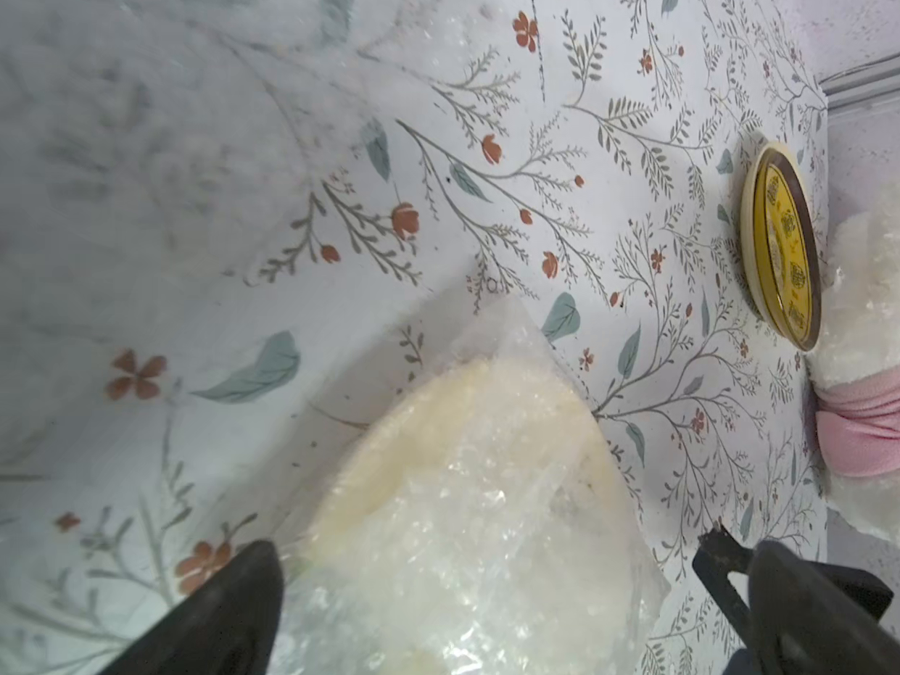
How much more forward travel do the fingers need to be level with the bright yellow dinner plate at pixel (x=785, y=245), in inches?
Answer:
12.7 in
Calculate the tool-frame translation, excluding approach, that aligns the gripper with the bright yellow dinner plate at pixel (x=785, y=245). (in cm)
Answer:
22.5 cm to the right, 6.7 cm down
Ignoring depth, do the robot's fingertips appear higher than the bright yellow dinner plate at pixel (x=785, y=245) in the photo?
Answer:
no
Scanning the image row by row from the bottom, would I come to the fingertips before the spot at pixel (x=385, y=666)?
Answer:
no
